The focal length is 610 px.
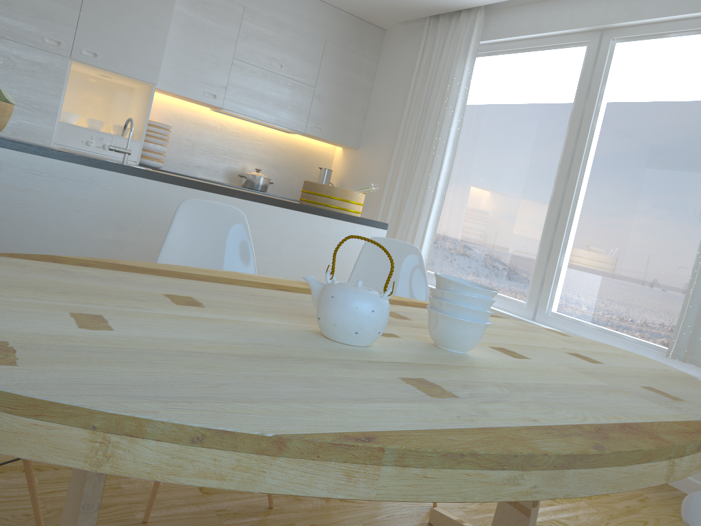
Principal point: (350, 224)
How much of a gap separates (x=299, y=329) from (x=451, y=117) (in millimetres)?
3761

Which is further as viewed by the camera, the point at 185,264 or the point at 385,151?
the point at 385,151

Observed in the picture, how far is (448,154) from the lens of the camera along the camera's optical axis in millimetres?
4663

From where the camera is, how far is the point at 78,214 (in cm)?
260

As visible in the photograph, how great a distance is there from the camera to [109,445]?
63cm

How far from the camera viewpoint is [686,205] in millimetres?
3295

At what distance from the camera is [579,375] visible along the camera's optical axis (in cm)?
142

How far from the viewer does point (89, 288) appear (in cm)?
116

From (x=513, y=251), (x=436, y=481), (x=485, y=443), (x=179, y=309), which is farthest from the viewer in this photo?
(x=513, y=251)

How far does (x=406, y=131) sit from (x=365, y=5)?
1143mm

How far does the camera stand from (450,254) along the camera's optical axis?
4.67 metres

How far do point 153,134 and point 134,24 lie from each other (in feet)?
2.82

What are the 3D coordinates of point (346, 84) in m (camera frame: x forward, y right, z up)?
(5.58, -0.04, 1.29)

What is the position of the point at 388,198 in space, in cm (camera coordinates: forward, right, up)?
(514, 32, 22)

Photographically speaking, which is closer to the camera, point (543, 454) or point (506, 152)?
point (543, 454)

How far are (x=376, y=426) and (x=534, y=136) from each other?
376cm

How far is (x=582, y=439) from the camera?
918 mm

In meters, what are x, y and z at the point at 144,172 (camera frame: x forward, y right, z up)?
(2.73, -0.93, 0.24)

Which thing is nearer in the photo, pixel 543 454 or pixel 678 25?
pixel 543 454

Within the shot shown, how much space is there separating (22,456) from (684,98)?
3.68m

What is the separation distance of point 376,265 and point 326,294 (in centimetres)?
139

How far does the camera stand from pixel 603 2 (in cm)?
383

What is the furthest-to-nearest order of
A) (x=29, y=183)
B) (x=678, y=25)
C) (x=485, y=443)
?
(x=678, y=25) → (x=29, y=183) → (x=485, y=443)
